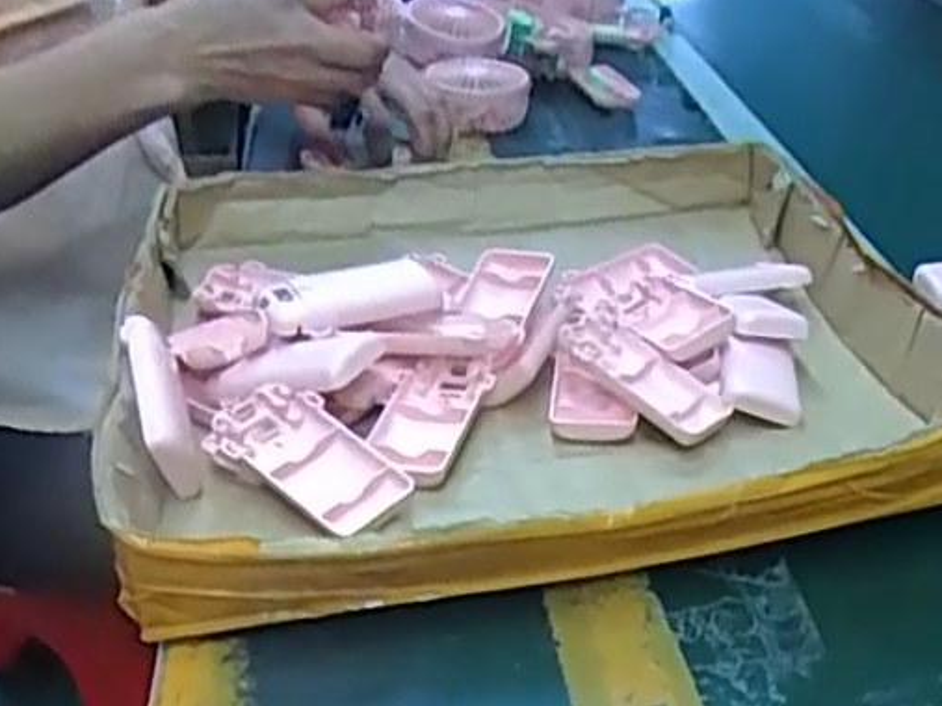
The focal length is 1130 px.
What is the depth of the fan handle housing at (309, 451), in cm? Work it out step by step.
Opposite edges: (225, 405), (396, 510)
Actual span ~ 9.2 cm
Span in the image = sqrt((396 - 225)**2 + (510 - 405)**2) = 201 px
Depth = focal length * actual span / span in the image = 1130 * 9.2 / 201 = 51.7 cm
